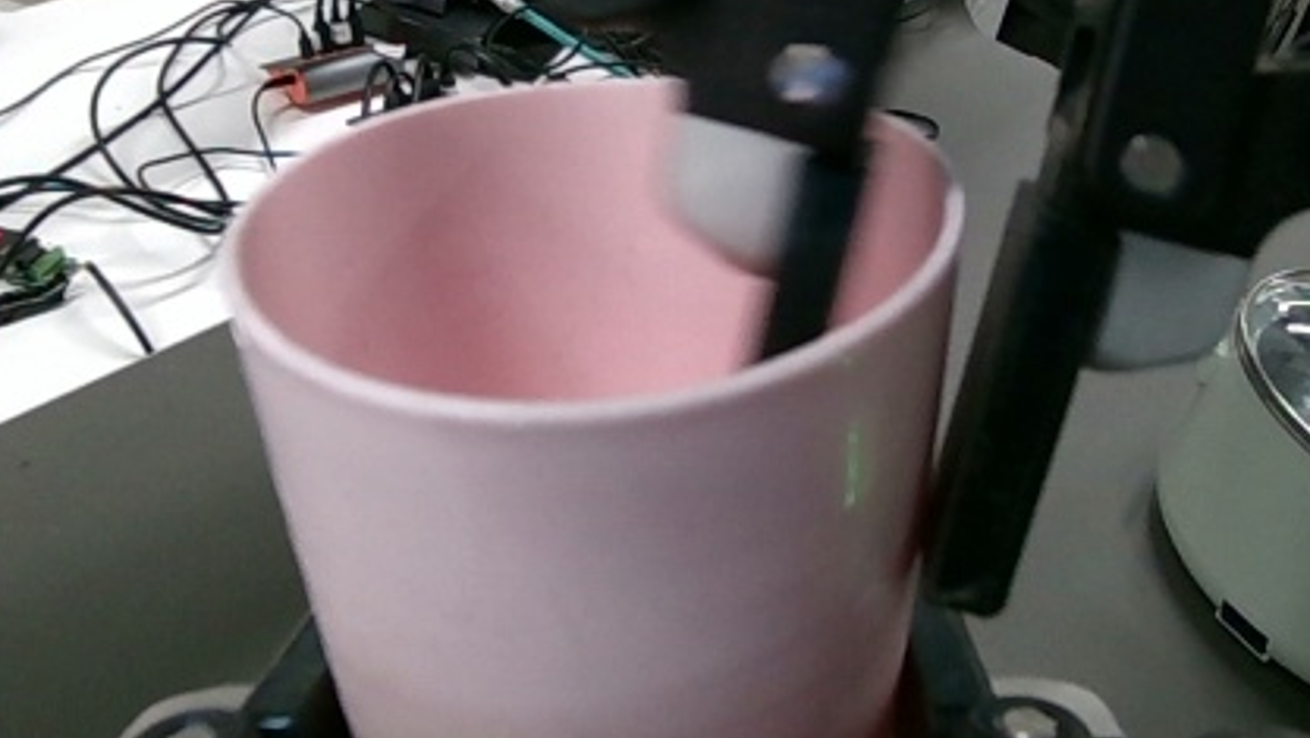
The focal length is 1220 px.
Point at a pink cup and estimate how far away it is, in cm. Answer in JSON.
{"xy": [604, 551], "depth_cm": 8.9}
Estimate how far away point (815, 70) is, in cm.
10.1
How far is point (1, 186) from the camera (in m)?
0.776
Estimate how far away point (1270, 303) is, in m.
0.687
